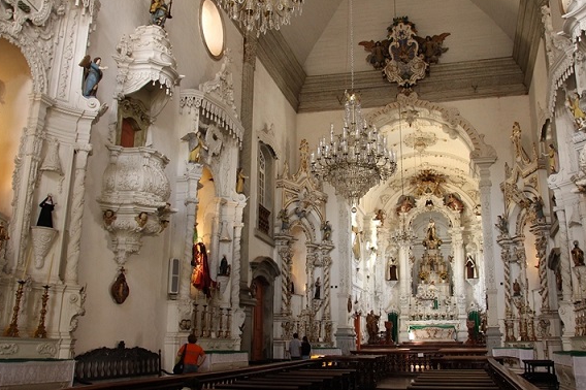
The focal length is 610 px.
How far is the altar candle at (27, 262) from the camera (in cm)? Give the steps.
Endpoints: (30, 247), (23, 280)
Actual size ≈ 38.6 cm
Size in pixels = √((30 - 23)² + (280 - 247)²) = 34 px
Depth = focal length · actual size / size in pixels = 610 · 38.6 / 34 = 692.5 cm
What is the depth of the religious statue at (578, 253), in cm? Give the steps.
Endpoints: (575, 240), (579, 266)
Actual size ≈ 40.1 cm
Size in pixels = √((579 - 575)² + (266 - 240)²) = 26 px
Depth = focal length · actual size / size in pixels = 610 · 40.1 / 26 = 940.8 cm
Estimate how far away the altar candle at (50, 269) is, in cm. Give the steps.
Endpoints: (53, 253), (47, 286)
Actual size ≈ 39.6 cm
Size in pixels = √((53 - 47)² + (286 - 253)²) = 34 px
Depth = focal length · actual size / size in pixels = 610 · 39.6 / 34 = 710.5 cm
